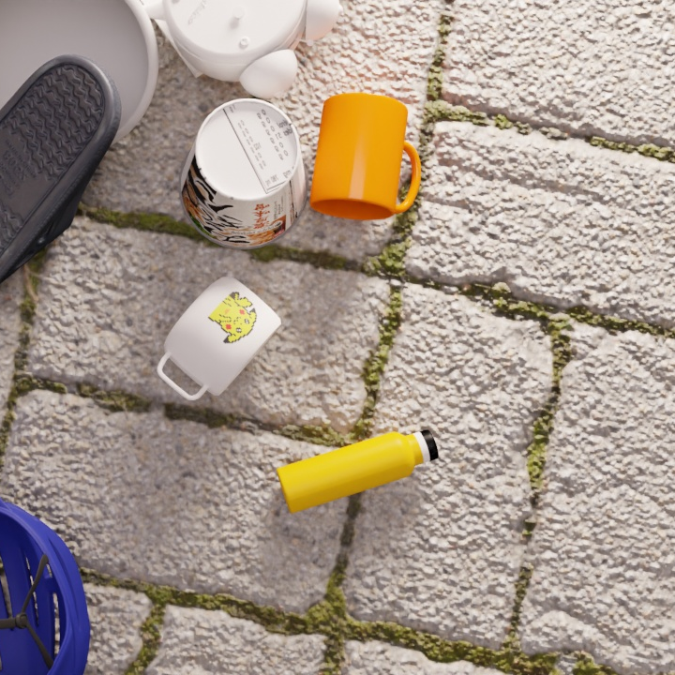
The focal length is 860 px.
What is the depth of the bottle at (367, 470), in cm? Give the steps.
Endpoints: (282, 491), (435, 442)
Real span ≈ 14.7 cm
Span in the image = √((435 − 282)² + (491 − 442)²) = 161 px
Distance = focal length × real span ÷ span in the image = 860 × 14.7 ÷ 161 = 78.5 cm
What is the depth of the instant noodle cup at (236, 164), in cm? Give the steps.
Endpoints: (244, 98), (244, 249)
Real span ≈ 13.4 cm
Span in the image = 249 − 98 = 151 px
Distance = focal length × real span ÷ span in the image = 860 × 13.4 ÷ 151 = 76.3 cm
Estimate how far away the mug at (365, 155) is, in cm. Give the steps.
Endpoints: (363, 92), (363, 220)
Real span ≈ 11.7 cm
Span in the image = 220 − 92 = 128 px
Distance = focal length × real span ÷ span in the image = 860 × 11.7 ÷ 128 = 78.6 cm
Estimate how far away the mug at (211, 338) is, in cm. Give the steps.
Endpoints: (254, 292), (172, 390)
Real span ≈ 11.3 cm
Span in the image = √((254 − 172)² + (390 − 292)²) = 128 px
Distance = focal length × real span ÷ span in the image = 860 × 11.3 ÷ 128 = 75.9 cm
